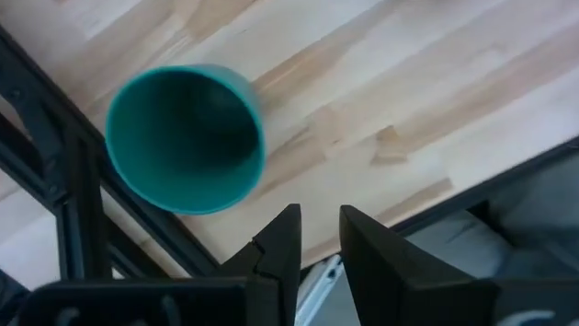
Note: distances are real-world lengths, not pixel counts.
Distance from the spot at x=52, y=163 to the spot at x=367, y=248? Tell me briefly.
I'd say 23.0 cm.
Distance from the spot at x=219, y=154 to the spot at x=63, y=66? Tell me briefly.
I'd say 13.7 cm.
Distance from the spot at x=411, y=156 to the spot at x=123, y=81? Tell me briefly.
I'd say 25.2 cm.
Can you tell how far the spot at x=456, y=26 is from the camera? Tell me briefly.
I'd estimate 22.5 cm.
